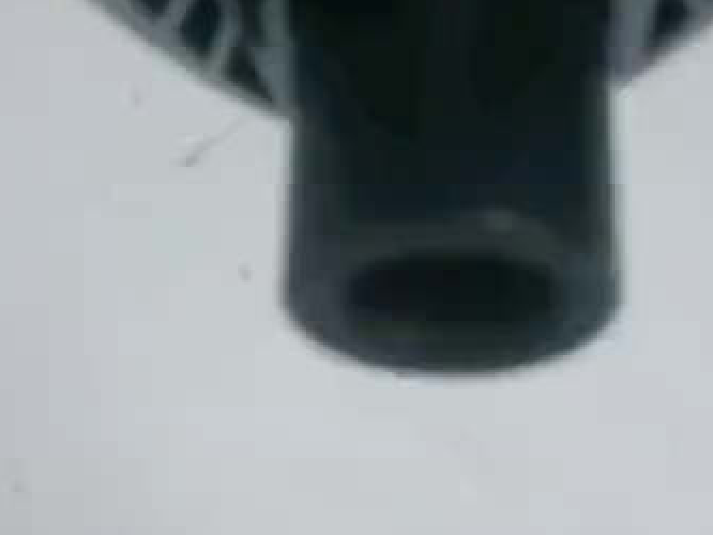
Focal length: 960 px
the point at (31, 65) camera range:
18.9 centimetres
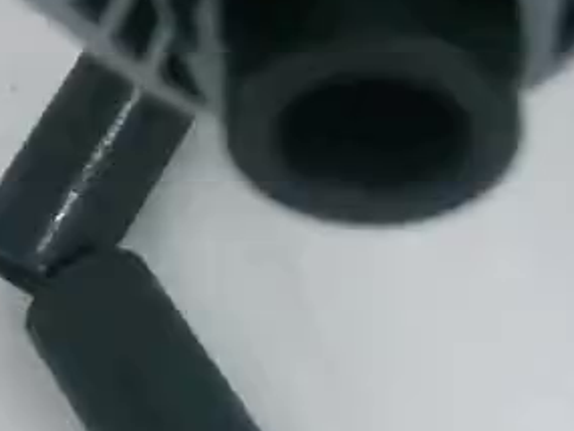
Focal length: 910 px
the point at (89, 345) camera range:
19.5 centimetres
